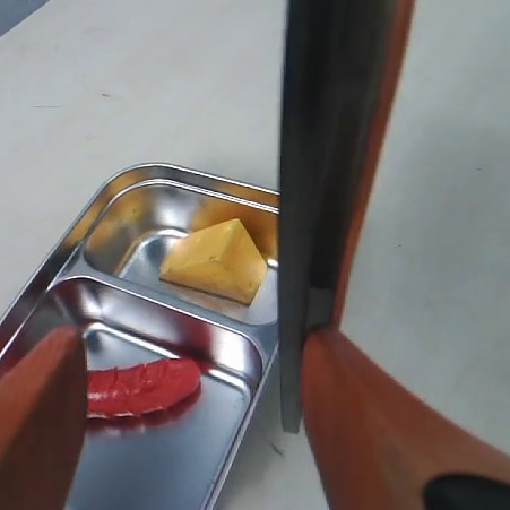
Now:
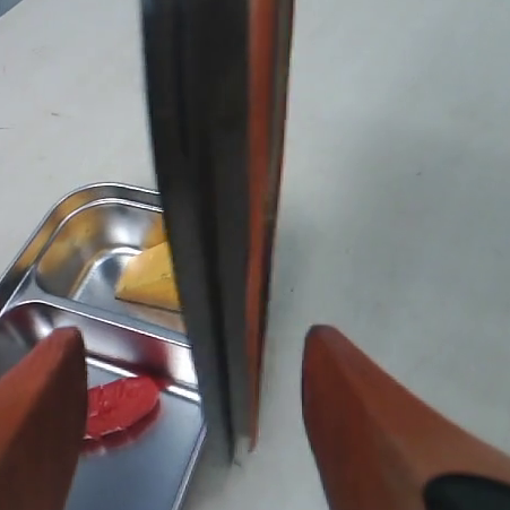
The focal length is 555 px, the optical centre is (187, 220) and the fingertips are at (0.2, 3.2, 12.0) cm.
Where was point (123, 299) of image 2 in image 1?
[168, 280]
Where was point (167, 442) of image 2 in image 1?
[208, 426]
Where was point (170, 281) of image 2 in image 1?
[217, 264]
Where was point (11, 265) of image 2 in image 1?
[62, 239]
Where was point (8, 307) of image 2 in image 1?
[57, 280]
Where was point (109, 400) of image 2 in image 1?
[152, 379]
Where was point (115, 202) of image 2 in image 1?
[165, 184]
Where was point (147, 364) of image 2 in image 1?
[190, 346]
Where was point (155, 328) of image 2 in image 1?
[199, 310]
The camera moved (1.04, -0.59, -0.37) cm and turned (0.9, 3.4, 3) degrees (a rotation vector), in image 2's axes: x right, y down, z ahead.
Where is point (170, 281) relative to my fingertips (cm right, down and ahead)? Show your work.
In image 1: (217, 264)
Lens distortion: small
Without the rotation = (217, 264) rotated by (-0.9, -3.4, -3) degrees = (187, 272)
Shift in x = 187 - 170 = 17 px
Pixels from centre = 187 - 187 = 0 px
Depth = (focal length * move right - pixels from centre * move ahead) / shift = (555 * 1.04 - 0 * (-0.37)) / 17 = (577.2 - 0) / 17 = 577.2 / 17 = 34.0 cm
Right of the camera = (x - centre x) * depth / focal length = (170 - 187) * 34.0 / 555 = -1.0 cm
Down from the camera = (y - centre y) * depth / focal length = (281 - 220) * 34.0 / 555 = 3.7 cm
Offset = (right, down, depth) - fingertips = (-1.0, 3.7, 34.0) - (0.2, 3.2, 12.0) = (-1.2, 0.5, 22.0) cm
Between the fingers? no
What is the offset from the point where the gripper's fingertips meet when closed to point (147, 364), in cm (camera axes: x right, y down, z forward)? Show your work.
In image 1: (190, 346)
Lens distortion: small
Without the rotation = (190, 346) rotated by (-0.9, -3.4, -3) degrees = (164, 356)
Shift in x = 164 - 147 = 17 px
Pixels from centre = 164 - 187 = -23 px
Depth = (focal length * move right - pixels from centre * move ahead) / shift = (555 * 1.04 - (-23) * (-0.37)) / 17 = (577.2 - 8.51) / 17 = 568.69 / 17 = 33.5 cm
Right of the camera = (x - centre x) * depth / focal length = (147 - 187) * 33.5 / 555 = -2.4 cm
Down from the camera = (y - centre y) * depth / focal length = (364 - 220) * 33.5 / 555 = 8.7 cm
Offset = (right, down, depth) - fingertips = (-2.4, 8.7, 33.5) - (0.2, 3.2, 12.0) = (-2.6, 5.5, 21.5) cm
Between the fingers? no
